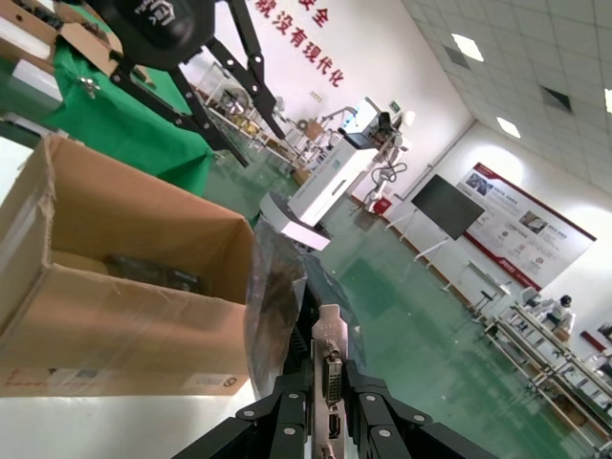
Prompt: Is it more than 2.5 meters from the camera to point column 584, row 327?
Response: yes

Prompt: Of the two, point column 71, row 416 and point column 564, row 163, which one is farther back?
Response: point column 564, row 163

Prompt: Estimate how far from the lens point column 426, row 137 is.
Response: about 7.63 meters

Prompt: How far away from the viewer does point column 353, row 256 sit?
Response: about 4.72 meters

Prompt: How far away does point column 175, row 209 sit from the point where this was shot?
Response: about 0.58 meters

